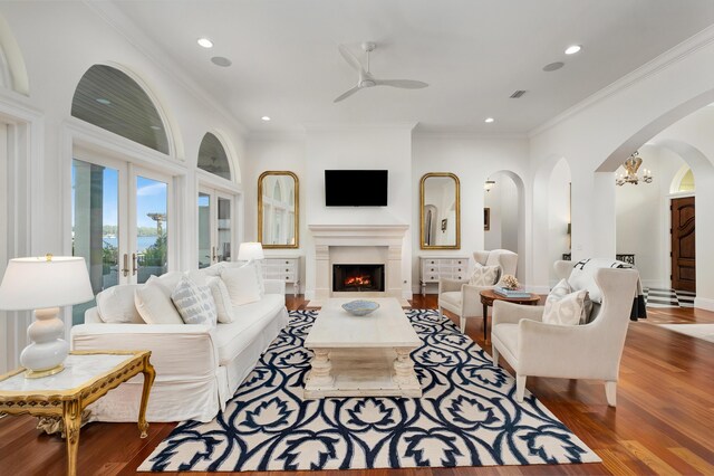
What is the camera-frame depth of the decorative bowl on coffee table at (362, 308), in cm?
290.8
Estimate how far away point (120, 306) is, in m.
2.094
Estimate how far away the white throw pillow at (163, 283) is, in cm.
251.4
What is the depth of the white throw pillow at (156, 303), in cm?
211.9
